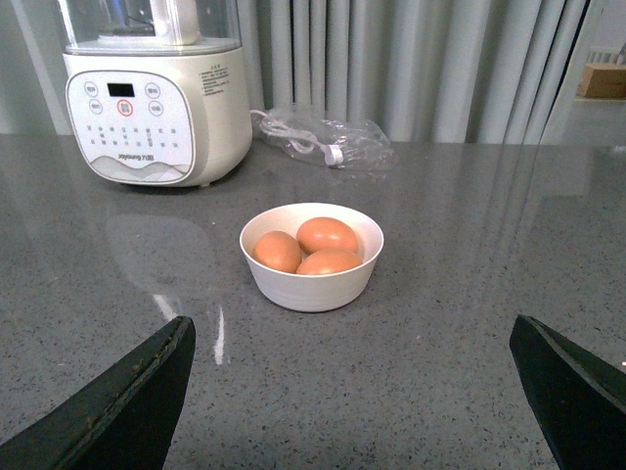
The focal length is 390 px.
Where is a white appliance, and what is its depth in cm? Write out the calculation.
Position in the image: (157, 93)
Edges: (66, 98), (245, 82)
Size in pixels = √((245 − 66)² + (98 − 82)²) = 180 px
True size ≈ 21.2 cm
Depth = focal length × true size / size in pixels = 390 × 21.2 / 180 = 45.9 cm
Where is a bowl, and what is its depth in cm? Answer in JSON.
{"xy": [298, 293], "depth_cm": 29.1}
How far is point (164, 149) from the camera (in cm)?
45.8
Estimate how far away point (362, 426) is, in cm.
22.6
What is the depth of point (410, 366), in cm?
26.5
